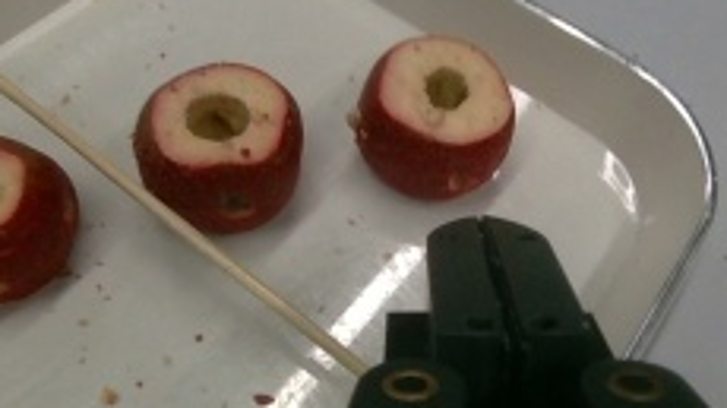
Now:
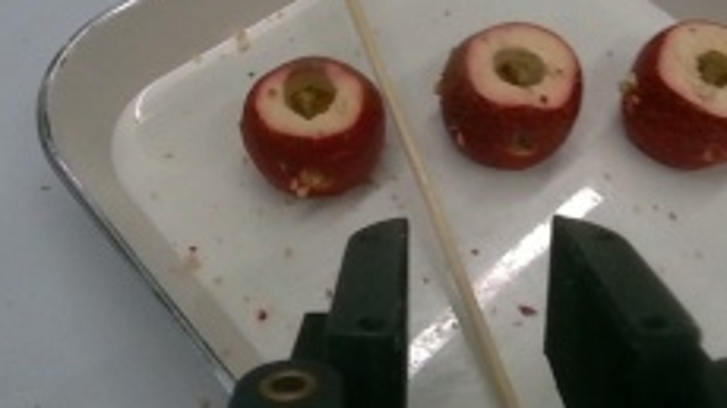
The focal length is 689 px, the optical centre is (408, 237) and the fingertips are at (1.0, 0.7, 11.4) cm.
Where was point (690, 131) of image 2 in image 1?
[425, 162]
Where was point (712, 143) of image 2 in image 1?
[453, 172]
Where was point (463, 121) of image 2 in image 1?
[158, 190]
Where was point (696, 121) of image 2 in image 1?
[428, 151]
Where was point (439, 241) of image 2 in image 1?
[156, 331]
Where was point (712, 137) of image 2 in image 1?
[450, 166]
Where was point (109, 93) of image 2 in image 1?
out of view
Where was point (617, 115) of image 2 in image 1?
[357, 149]
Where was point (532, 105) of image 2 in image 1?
[231, 162]
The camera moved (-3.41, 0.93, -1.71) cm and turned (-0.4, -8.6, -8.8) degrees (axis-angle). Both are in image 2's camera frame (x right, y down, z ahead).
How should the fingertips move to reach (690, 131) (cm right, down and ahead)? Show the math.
In image 1: (425, 162)
Lens distortion: small
Corrected for the turn = (425, 162) rotated by (0.4, 8.6, 8.8) degrees = (541, 167)
Disparity in x = 541 - 690 = -149 px
Pixels from centre = 541 - 408 = 133 px
Depth = (focal length × move right - pixels from centre × move ahead) / disparity = (689 × (-3.41) - 133 × (-1.71)) / (-149) = (-2349.49 - (-227.43)) / (-149) = -2122.06 / (-149) = 14.2 cm
Right of the camera = (x - centre x) × depth / focal length = (690 - 408) × 14.2 / 689 = 5.8 cm
Down from the camera = (y - centre y) × depth / focal length = (131 - 237) × 14.2 / 689 = -2.2 cm
Offset = (right, down, depth) - fingertips = (5.8, -2.2, 14.2) - (1.0, 0.7, 11.4) = (4.8, -2.9, 2.8) cm
Between the fingers? no
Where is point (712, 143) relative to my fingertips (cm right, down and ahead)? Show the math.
In image 1: (453, 172)
Lens distortion: small
Corrected for the turn = (453, 172) rotated by (0.4, 8.6, 8.8) degrees = (568, 182)
Disparity in x = 568 - 712 = -144 px
Pixels from centre = 568 - 408 = 160 px
Depth = (focal length × move right - pixels from centre × move ahead) / disparity = (689 × (-3.41) - 160 × (-1.71)) / (-144) = (-2349.49 - (-273.6)) / (-144) = -2075.89 / (-144) = 14.4 cm
Right of the camera = (x - centre x) × depth / focal length = (712 - 408) × 14.4 / 689 = 6.4 cm
Down from the camera = (y - centre y) × depth / focal length = (143 - 237) × 14.4 / 689 = -2.0 cm
Offset = (right, down, depth) - fingertips = (6.4, -2.0, 14.4) - (1.0, 0.7, 11.4) = (5.4, -2.7, 3.0) cm
Between the fingers? no
